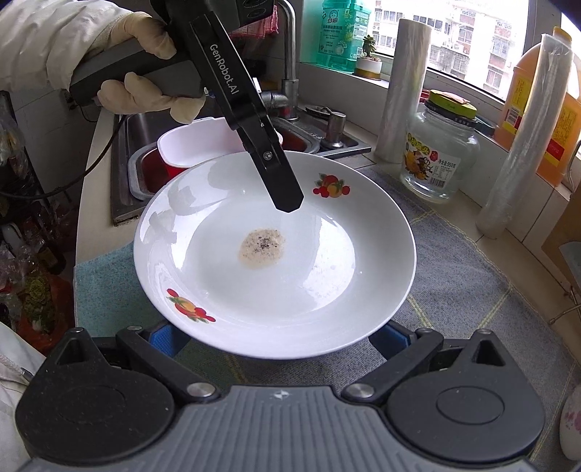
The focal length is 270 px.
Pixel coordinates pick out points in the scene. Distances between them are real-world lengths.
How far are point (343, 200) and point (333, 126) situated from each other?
0.293m

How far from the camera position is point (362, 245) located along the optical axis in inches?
7.07

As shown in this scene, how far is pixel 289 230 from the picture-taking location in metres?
0.189

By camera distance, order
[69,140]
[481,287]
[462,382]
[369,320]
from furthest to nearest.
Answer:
[69,140] > [481,287] > [369,320] > [462,382]

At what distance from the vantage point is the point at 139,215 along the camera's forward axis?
30.0 cm

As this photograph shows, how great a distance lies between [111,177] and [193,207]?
298 mm

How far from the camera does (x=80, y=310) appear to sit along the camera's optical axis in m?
0.199

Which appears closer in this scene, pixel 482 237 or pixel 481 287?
pixel 481 287

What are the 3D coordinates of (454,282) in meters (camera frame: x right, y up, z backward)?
(0.179, -0.033, -0.237)

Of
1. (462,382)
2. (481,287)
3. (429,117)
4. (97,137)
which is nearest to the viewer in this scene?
(462,382)

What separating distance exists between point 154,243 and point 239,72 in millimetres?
103

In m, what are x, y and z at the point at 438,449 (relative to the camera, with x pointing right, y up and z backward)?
(0.028, -0.036, -0.032)

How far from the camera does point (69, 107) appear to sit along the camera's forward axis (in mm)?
1043

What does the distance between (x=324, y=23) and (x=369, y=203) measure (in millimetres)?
621

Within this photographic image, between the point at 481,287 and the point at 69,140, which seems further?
the point at 69,140

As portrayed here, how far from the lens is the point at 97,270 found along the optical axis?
23.2cm

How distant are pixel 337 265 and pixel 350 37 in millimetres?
605

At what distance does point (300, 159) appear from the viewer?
0.216 meters

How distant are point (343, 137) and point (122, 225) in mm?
409

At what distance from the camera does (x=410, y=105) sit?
34.6cm

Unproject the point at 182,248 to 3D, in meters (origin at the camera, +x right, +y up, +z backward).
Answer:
(-0.063, 0.002, -0.164)

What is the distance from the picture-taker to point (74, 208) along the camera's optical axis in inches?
52.92

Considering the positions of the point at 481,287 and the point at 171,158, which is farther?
the point at 171,158
